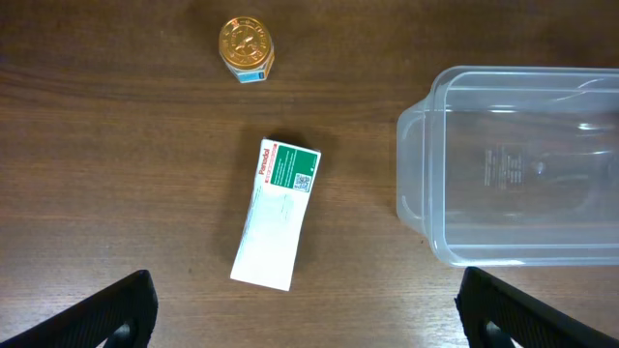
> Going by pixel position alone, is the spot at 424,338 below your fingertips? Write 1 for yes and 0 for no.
1
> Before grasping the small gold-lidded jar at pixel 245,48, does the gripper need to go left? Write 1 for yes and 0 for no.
1
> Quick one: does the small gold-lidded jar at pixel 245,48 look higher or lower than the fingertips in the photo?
Higher
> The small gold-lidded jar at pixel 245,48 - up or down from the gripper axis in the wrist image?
Up
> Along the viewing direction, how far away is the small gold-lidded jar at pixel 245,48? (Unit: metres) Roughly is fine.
0.24 meters
